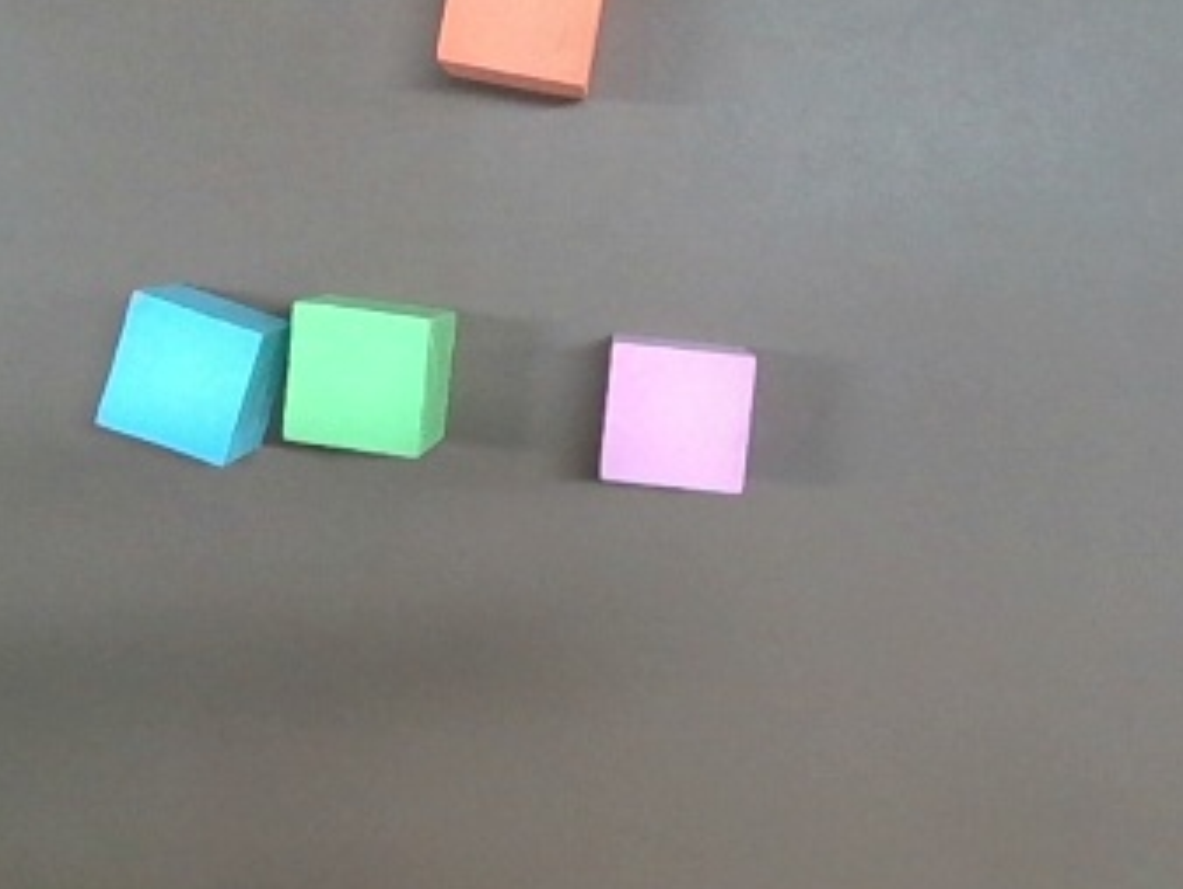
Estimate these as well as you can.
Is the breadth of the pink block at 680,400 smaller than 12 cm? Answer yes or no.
Yes.
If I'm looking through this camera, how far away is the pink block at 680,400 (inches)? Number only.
22.8
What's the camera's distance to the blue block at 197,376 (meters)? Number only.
0.576
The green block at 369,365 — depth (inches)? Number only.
22.6
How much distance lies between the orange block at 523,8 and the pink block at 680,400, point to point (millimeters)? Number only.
174
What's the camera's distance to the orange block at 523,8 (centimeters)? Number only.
55.3
